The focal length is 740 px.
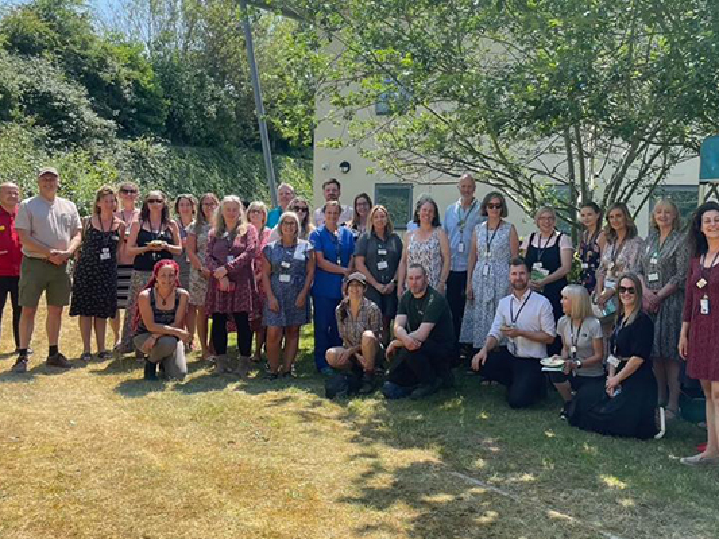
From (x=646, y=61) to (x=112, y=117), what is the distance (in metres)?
18.7

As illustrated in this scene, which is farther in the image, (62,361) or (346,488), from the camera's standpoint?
(62,361)

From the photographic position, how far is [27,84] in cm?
1802

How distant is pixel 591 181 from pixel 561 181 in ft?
1.42

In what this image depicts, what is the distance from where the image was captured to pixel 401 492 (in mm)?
4121

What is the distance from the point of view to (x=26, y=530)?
353cm

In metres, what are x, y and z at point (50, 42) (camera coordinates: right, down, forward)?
(-8.25, -6.07, 19.87)

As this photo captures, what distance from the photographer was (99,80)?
21.3 metres

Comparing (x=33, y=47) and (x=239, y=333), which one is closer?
(x=239, y=333)

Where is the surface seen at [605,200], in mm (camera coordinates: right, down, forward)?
(2615, -740, 7798)

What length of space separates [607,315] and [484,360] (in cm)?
105

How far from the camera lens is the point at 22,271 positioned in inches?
262

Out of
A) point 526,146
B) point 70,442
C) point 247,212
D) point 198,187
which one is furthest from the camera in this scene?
point 198,187

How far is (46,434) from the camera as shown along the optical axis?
4.91 m

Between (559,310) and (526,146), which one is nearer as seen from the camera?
(559,310)

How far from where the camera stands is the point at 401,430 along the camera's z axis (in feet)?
17.4

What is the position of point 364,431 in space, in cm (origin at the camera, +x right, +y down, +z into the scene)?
(4, 116, 527)

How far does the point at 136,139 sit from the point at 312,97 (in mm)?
14836

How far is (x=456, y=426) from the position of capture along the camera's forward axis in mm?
5408

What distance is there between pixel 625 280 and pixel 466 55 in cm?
294

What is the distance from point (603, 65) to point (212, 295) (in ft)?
12.7

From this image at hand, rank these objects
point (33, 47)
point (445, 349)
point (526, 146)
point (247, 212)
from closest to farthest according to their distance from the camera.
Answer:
point (445, 349), point (247, 212), point (526, 146), point (33, 47)

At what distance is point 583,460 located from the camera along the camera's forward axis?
4682 mm
